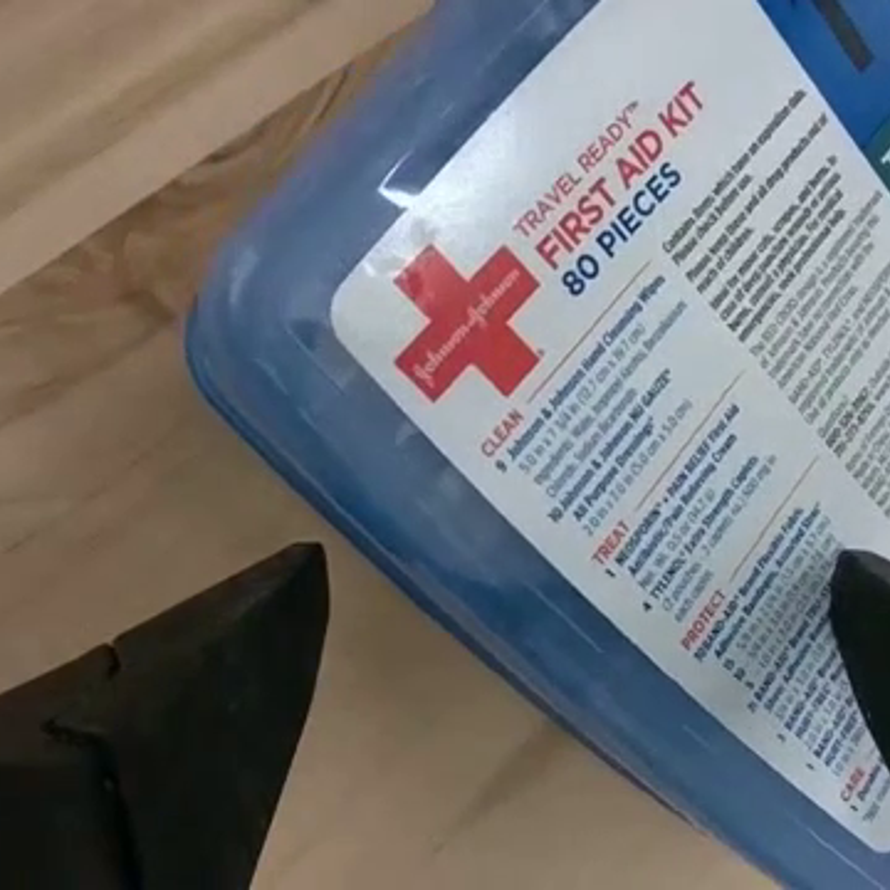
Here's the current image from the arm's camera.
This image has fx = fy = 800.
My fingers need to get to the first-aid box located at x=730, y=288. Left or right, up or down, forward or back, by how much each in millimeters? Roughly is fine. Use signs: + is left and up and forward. (-16, 41, 4)
